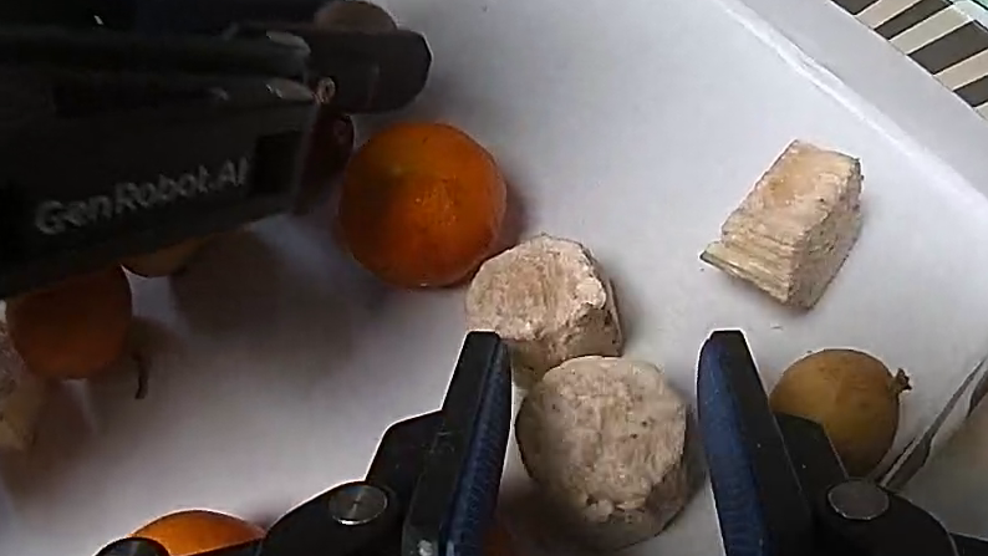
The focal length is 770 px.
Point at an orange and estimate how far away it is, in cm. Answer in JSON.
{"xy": [419, 200], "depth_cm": 13.8}
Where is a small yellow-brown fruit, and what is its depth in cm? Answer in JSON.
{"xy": [838, 396], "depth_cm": 11.5}
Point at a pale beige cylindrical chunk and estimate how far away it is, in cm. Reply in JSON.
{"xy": [605, 450], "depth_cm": 11.3}
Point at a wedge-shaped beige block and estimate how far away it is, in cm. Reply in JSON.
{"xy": [787, 224], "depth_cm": 12.9}
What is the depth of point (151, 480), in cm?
12.9
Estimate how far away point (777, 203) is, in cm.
13.2
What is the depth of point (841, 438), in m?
0.112
